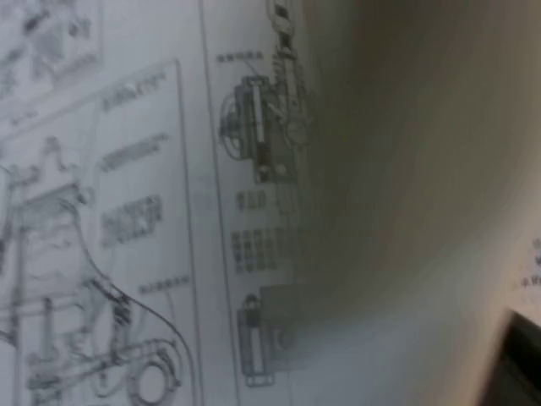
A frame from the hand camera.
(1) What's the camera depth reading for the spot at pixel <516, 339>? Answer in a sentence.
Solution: The depth of the spot at pixel <516, 339> is 0.092 m.
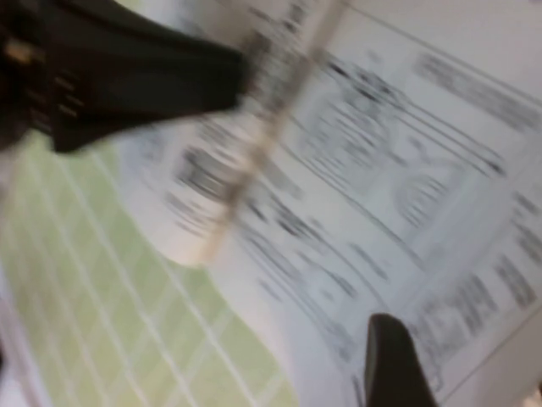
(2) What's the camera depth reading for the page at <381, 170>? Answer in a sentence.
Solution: The depth of the page at <381, 170> is 0.200 m.
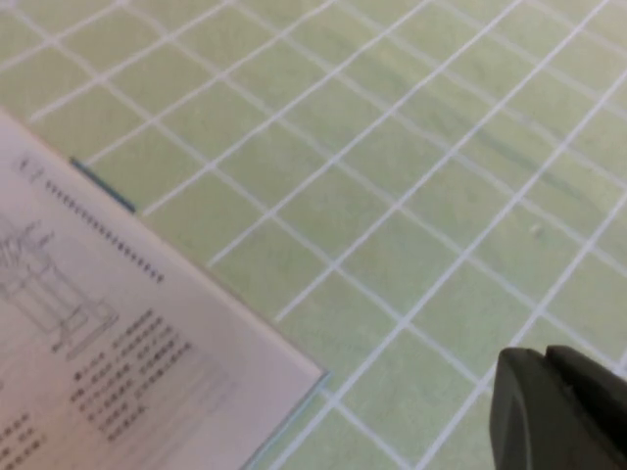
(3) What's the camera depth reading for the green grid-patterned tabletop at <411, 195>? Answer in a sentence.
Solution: The depth of the green grid-patterned tabletop at <411, 195> is 0.311 m.
